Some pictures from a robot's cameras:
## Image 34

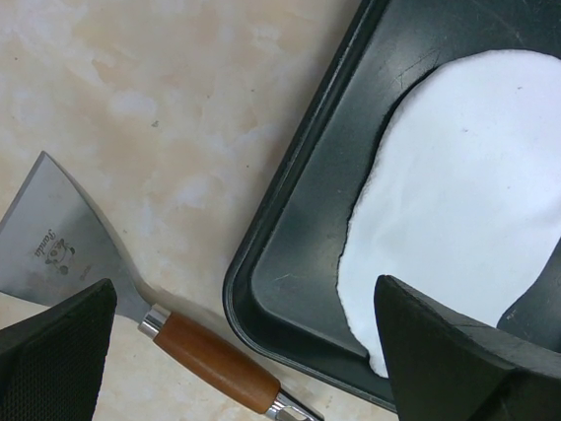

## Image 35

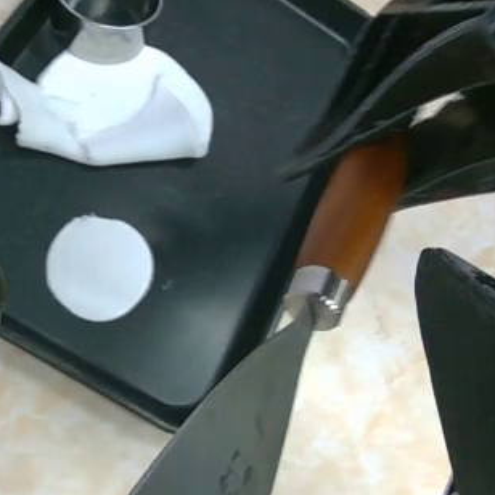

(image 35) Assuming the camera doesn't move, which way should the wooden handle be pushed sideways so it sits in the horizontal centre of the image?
left
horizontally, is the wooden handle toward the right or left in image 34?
left
